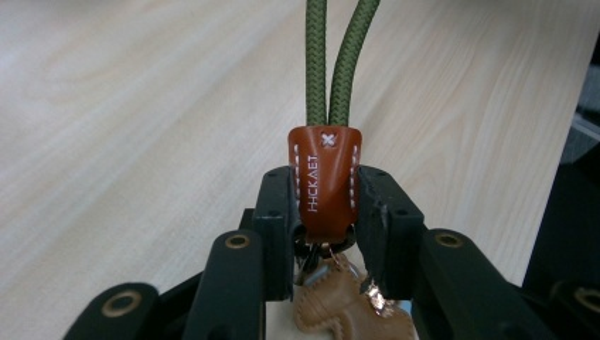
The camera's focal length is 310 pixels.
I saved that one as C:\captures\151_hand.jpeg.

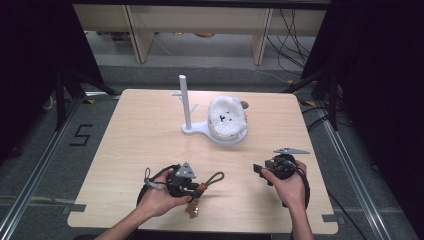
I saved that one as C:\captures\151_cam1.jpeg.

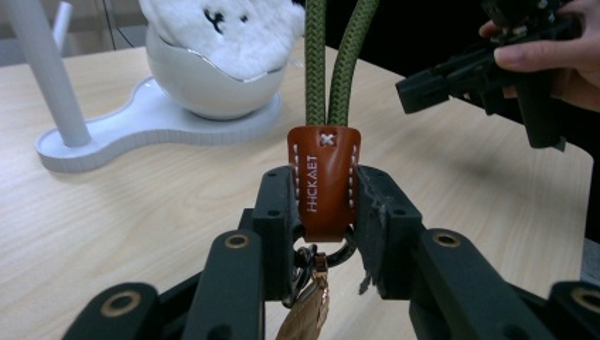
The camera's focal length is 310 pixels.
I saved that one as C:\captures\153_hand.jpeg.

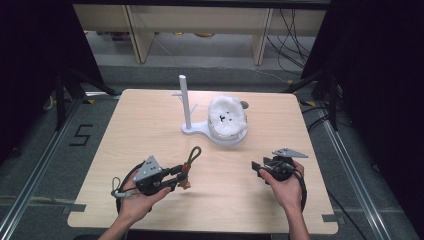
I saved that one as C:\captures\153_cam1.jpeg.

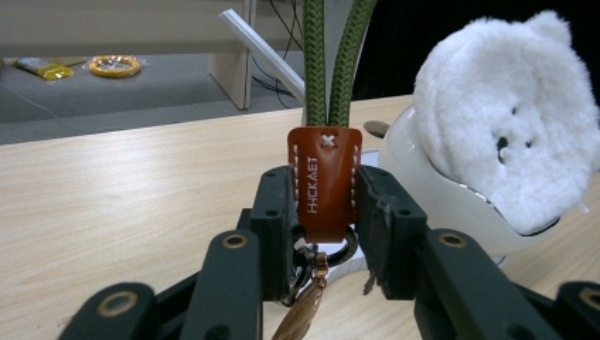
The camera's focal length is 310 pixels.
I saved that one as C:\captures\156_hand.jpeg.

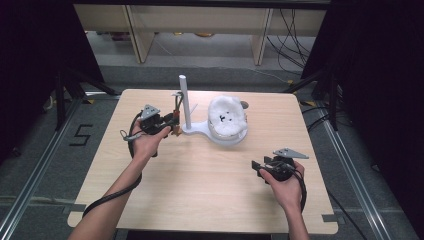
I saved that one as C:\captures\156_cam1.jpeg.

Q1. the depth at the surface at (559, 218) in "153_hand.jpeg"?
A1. The camera sees the surface at (559, 218) in "153_hand.jpeg" at a depth of 29.3 centimetres.

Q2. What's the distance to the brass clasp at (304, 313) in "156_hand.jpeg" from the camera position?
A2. The camera sees the brass clasp at (304, 313) in "156_hand.jpeg" at a depth of 8.9 centimetres.

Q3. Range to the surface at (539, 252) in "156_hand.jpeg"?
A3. The estimated depth of the surface at (539, 252) in "156_hand.jpeg" from the camera is 28.1 centimetres.

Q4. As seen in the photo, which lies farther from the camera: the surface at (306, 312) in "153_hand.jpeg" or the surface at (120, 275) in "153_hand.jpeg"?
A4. In terms of distance to the camera, between the surface at (306, 312) in "153_hand.jpeg" and the surface at (120, 275) in "153_hand.jpeg" the larger belongs to the surface at (120, 275) in "153_hand.jpeg".

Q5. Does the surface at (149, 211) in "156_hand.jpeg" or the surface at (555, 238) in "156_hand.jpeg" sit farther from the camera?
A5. Of the surface at (149, 211) in "156_hand.jpeg" and the surface at (555, 238) in "156_hand.jpeg", the more remote from the camera is the surface at (555, 238) in "156_hand.jpeg".

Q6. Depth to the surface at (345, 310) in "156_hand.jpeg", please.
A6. Along the camera's viewing axis, the surface at (345, 310) in "156_hand.jpeg" is 20.7 centimetres out.

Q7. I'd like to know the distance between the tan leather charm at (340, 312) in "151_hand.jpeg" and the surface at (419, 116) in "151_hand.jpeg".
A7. The segment joining the tan leather charm at (340, 312) in "151_hand.jpeg" and the surface at (419, 116) in "151_hand.jpeg" has a length of 12.6 centimetres.

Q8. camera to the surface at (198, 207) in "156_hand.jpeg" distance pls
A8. The range from the camera to the surface at (198, 207) in "156_hand.jpeg" is 25.9 centimetres.

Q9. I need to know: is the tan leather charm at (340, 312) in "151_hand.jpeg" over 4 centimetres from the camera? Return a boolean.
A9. True

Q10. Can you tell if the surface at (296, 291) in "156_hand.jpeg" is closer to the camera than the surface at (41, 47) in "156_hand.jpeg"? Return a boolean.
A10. True

